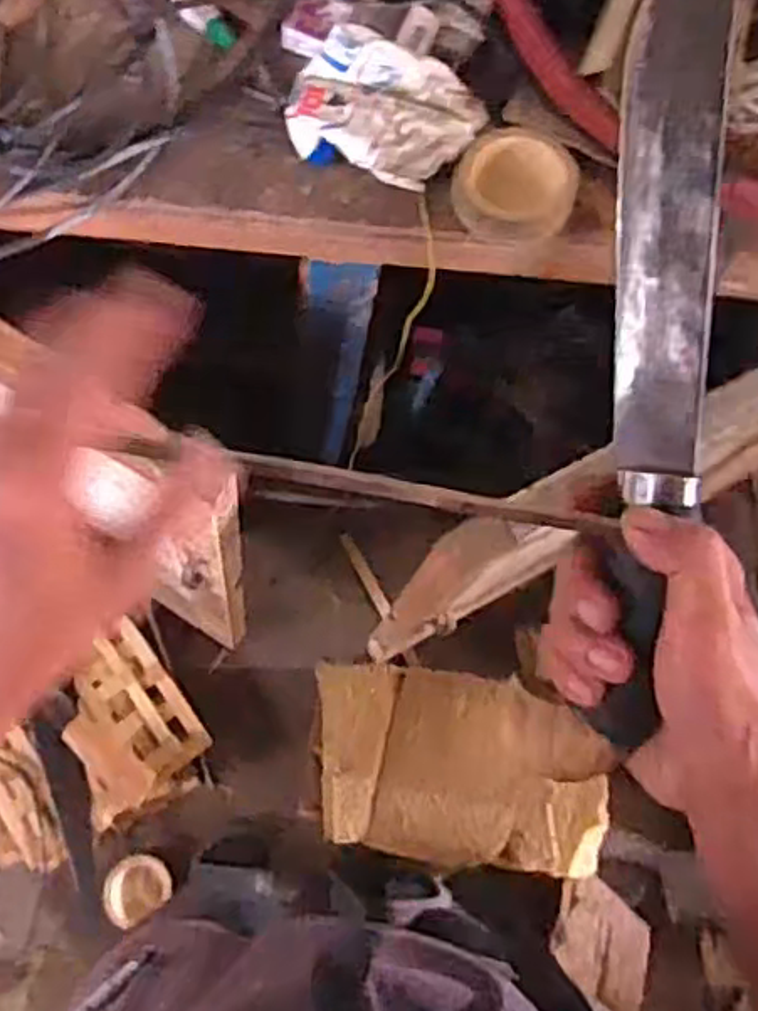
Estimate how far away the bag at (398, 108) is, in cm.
70.4
